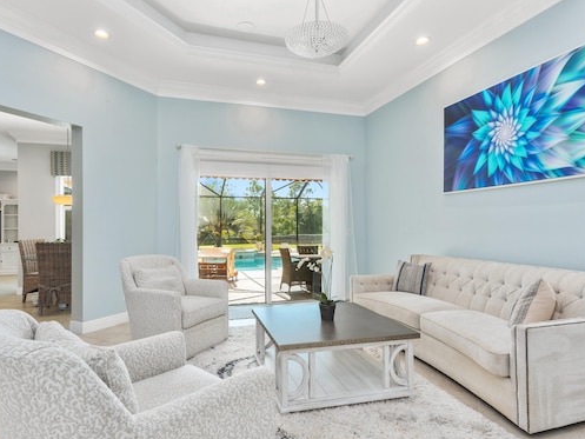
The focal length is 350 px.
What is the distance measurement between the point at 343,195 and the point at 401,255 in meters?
1.22

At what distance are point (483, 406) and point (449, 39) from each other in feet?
10.8

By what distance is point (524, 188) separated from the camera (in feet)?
10.1

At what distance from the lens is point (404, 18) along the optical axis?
3.25 m

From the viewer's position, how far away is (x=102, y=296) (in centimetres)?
388

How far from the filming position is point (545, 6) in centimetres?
292

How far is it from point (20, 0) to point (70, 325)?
3173mm

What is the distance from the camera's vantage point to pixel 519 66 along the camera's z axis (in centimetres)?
313

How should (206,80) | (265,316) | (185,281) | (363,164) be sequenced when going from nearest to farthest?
(265,316), (185,281), (206,80), (363,164)

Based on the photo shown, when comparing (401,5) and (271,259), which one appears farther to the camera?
(271,259)

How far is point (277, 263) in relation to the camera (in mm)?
5217

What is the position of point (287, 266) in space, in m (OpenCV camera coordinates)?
(-0.08, 0.68, 5.11)

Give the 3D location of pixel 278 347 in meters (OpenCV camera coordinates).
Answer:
(-0.09, 0.77, 2.10)

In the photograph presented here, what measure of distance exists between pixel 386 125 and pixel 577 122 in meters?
2.52

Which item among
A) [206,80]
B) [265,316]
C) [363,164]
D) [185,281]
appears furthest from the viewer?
[363,164]

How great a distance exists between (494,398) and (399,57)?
341 cm

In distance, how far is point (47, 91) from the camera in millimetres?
3335

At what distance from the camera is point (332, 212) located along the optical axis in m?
5.26

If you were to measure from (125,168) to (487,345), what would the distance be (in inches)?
157

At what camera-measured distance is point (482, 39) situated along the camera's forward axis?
11.4ft

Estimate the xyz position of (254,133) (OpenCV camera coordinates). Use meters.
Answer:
(-0.54, -1.21, 4.96)

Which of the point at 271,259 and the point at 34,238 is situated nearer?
the point at 271,259
